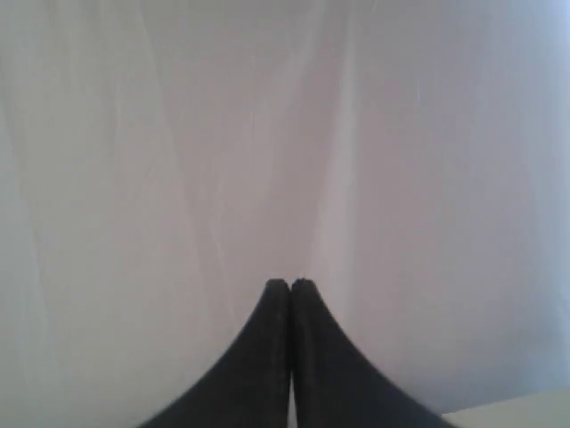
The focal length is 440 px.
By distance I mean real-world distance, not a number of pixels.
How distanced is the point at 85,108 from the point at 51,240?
0.197 meters

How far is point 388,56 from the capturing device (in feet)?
2.149

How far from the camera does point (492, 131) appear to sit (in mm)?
690

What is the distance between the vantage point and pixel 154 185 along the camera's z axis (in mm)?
646

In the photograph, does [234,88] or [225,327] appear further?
[225,327]

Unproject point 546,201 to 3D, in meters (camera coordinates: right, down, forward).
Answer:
(0.427, 0.011, 0.719)

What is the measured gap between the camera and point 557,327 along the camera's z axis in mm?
775

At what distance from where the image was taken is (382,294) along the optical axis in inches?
28.16

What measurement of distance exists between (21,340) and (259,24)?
579mm

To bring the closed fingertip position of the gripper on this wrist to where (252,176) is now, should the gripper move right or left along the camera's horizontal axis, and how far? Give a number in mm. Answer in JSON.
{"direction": "left", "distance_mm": 48}

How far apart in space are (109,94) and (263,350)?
61.4cm

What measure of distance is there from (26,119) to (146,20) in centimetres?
21.6

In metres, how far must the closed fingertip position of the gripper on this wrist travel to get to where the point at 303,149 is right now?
0.553

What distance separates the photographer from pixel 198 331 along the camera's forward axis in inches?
26.93

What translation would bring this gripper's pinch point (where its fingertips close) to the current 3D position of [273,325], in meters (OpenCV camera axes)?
(-0.004, -0.005, -0.029)

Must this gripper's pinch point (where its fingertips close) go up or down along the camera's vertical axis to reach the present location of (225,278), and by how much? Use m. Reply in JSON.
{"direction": "down", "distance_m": 0.099}

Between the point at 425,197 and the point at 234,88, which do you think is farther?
the point at 425,197

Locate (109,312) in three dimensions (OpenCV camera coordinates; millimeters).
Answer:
(-263, 178, 666)

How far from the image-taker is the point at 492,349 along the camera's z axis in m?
0.768

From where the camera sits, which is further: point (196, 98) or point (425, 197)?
point (425, 197)

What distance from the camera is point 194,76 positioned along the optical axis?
63.0cm

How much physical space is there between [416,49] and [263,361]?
2.174 ft

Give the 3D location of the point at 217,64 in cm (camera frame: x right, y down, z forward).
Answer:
(-9.4, -18.6, 63.1)

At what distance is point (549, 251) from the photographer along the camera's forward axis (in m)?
0.736

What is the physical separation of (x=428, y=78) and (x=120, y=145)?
18.38 inches
